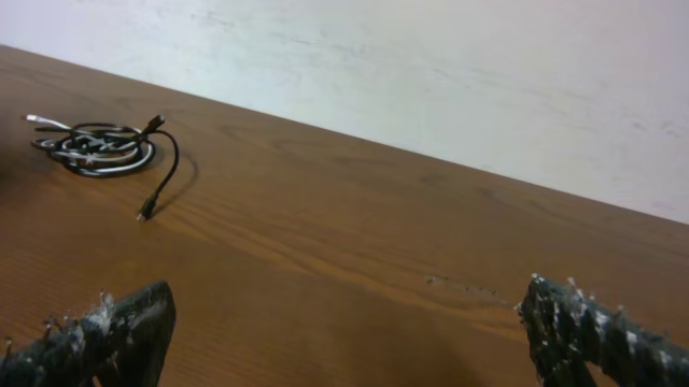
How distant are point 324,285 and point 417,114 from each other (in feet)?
1.15

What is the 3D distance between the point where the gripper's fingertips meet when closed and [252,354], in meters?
0.19

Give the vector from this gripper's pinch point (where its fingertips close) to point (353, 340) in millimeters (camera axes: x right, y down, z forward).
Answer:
(10, 84, 184)

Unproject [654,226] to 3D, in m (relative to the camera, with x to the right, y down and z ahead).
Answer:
(0.474, 0.052, 0.524)

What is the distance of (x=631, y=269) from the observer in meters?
0.42

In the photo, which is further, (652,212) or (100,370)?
(652,212)

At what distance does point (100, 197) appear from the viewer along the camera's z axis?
1.223 ft

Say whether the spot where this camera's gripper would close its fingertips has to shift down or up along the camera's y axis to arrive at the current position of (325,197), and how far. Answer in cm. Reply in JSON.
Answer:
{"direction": "up", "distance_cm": 2.8}

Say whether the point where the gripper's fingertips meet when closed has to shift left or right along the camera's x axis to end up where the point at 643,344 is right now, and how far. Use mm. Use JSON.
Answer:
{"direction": "right", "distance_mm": 55}

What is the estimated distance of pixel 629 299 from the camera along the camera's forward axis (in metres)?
0.38

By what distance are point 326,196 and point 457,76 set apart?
27.4 cm

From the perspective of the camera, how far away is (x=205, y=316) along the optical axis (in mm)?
275

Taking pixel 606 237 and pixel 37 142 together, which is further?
pixel 606 237

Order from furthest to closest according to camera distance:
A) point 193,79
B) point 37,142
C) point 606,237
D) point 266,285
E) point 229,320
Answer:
point 193,79
point 606,237
point 37,142
point 266,285
point 229,320

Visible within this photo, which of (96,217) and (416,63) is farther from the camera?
(416,63)

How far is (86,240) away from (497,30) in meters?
0.55

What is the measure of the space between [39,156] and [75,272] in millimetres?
220

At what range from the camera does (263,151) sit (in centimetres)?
51.9

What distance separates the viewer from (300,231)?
1.250 feet

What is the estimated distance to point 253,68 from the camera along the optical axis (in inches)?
23.53

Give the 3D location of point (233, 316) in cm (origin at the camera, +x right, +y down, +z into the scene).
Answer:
(-8.7, 10.0, 27.9)

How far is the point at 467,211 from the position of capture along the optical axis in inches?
18.63

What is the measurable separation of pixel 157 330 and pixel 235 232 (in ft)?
0.93

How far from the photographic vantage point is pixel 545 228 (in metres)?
0.47

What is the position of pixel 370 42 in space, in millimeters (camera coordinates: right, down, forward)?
(45, -228, 530)

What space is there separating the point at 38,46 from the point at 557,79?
95.5 cm

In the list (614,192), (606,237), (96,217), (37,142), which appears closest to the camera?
(96,217)
